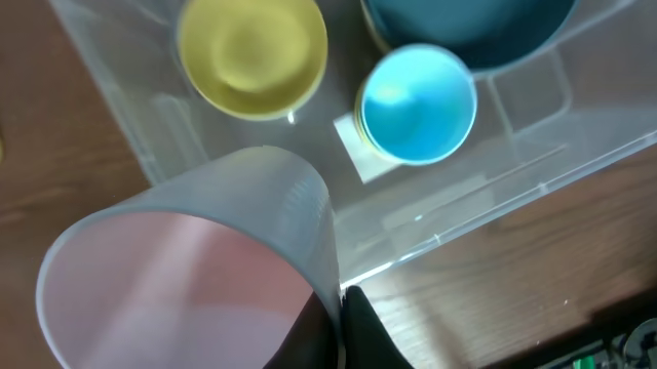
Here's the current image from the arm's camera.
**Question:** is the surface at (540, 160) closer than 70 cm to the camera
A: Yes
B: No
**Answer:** A

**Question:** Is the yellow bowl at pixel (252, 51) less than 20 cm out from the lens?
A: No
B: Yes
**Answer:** A

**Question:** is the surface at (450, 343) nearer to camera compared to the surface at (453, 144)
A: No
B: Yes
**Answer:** A

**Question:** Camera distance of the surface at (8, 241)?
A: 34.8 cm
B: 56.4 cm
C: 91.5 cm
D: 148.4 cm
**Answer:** A

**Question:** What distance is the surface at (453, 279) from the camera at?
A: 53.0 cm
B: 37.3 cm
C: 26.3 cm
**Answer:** B

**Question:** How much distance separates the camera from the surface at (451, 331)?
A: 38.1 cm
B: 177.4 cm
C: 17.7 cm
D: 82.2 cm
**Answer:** A

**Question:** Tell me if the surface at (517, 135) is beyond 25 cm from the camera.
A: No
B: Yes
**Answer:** B

